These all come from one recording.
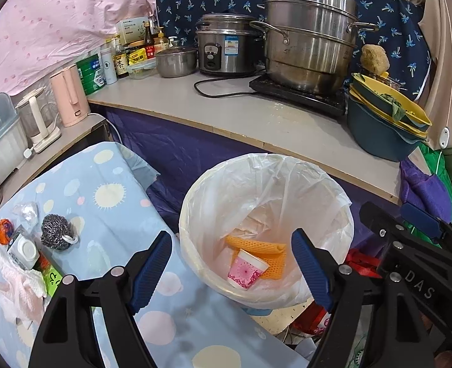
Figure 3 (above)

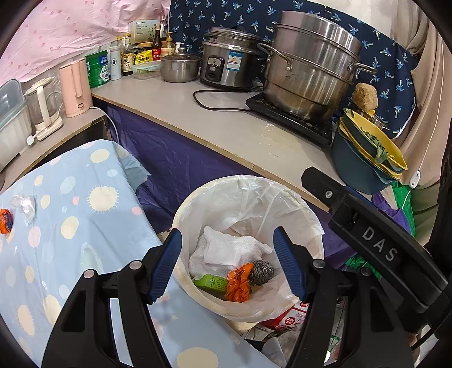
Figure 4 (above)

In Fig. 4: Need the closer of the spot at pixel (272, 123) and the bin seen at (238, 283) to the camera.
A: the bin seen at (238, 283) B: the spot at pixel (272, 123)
A
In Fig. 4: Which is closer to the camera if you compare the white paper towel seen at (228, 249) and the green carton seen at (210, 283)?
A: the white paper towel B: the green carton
B
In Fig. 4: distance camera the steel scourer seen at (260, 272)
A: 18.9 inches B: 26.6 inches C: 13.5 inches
C
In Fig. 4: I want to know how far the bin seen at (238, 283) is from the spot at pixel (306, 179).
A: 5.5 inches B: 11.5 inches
B
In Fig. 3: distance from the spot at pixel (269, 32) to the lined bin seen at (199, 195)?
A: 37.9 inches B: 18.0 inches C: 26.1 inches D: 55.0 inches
B
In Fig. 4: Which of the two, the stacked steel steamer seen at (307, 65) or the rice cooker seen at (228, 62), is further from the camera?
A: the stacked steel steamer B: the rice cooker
B
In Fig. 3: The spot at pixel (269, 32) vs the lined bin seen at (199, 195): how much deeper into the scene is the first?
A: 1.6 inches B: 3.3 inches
B
